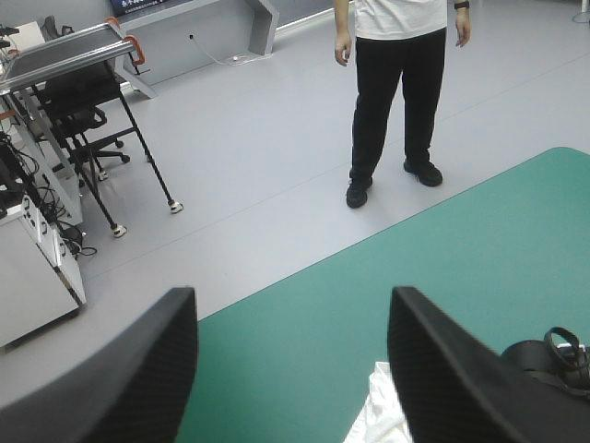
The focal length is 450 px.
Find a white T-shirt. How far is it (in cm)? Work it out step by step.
Location: (382, 18)
Edge pixels: (356, 19), (446, 19)
Span in the image = 446 - 356 = 90 px
True span ≈ 33.9 cm
Distance from the camera = focal length × true span / span in the image = 450 × 33.9 / 90 = 169.5 cm
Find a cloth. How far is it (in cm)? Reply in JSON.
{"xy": [380, 424], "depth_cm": 58.7}
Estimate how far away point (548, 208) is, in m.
0.85
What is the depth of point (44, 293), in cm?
205.4
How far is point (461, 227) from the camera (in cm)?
86.0
